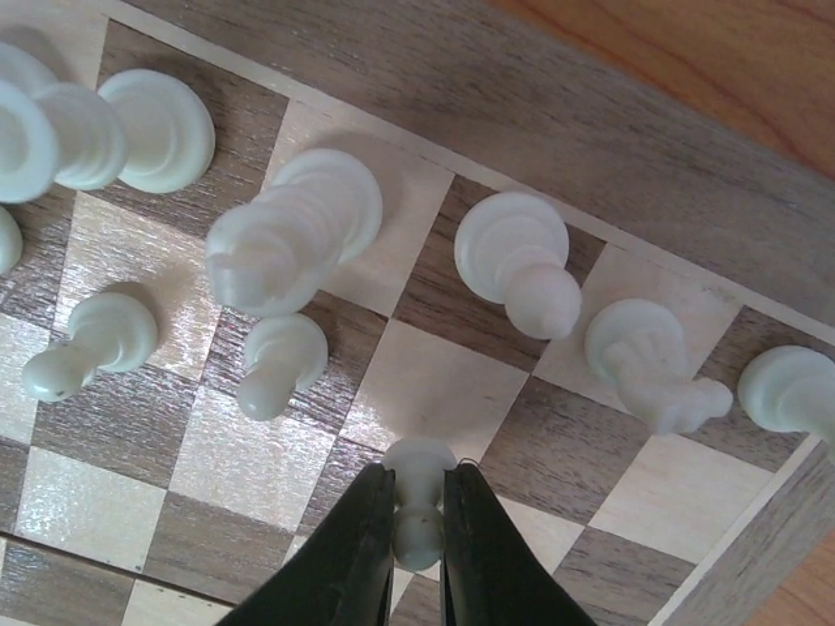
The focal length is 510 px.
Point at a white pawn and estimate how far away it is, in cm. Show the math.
Position in the image: (111, 329)
Edge pixels: (24, 370), (151, 317)
Size in the image = sqrt((151 - 24)**2 + (370 - 317)**2) = 138 px
True size ~ 2.3 cm
Distance from the camera = focal length * true size / size in the image = 510 * 2.3 / 138 = 8.5 cm
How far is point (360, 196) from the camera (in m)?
0.083
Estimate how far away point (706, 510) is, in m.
0.116
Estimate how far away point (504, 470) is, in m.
0.112
